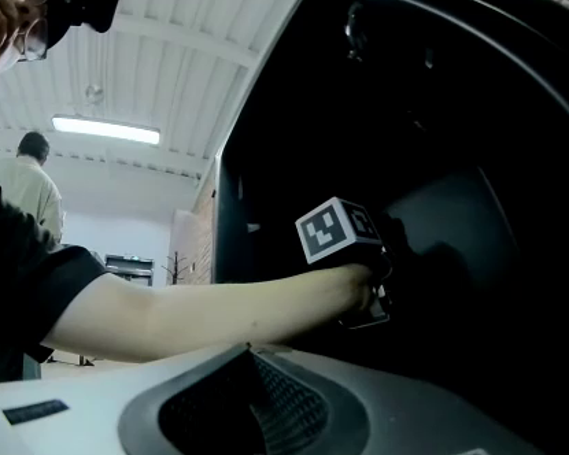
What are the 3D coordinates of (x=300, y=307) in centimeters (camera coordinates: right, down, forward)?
(1.8, 8.1, 20.2)

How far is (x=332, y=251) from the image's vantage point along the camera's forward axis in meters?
0.240

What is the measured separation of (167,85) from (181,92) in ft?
0.516

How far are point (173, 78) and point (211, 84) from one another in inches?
15.26

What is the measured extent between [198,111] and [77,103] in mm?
1403

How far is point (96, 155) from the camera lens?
2054mm

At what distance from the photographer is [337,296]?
0.220 metres

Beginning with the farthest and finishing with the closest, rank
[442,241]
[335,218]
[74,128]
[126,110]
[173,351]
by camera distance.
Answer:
[126,110] > [74,128] > [442,241] > [335,218] > [173,351]

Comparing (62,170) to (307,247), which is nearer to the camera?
(307,247)

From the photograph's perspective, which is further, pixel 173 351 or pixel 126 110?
pixel 126 110

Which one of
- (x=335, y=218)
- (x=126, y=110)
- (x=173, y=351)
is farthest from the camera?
(x=126, y=110)

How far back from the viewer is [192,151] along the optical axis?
2502mm

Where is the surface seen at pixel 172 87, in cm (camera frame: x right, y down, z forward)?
(-107.5, -145.6, 169.0)

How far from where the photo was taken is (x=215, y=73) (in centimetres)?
169.0

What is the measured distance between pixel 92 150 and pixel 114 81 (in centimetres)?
110.2

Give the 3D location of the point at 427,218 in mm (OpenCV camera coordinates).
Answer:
(256, -19, 345)

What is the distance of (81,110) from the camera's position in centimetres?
148.6

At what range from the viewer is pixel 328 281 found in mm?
226

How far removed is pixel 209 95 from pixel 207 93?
0.022 m

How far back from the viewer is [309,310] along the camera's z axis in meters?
0.203

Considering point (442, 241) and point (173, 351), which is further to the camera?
point (442, 241)

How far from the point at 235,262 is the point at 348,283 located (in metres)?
0.161

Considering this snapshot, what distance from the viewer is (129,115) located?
1.798m
